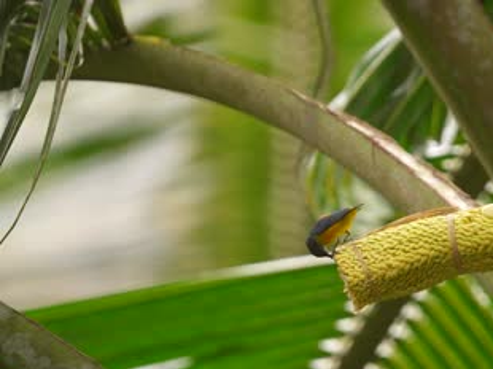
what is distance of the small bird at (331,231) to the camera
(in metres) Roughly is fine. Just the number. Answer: 2.6
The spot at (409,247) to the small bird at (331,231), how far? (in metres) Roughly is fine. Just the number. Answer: 0.1
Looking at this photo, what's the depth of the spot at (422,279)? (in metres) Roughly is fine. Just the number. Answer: 2.5
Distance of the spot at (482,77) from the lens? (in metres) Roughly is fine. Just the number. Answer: 2.0
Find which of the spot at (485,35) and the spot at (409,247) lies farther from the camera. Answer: spot at (409,247)
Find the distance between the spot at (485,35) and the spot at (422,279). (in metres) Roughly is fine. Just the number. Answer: 0.6
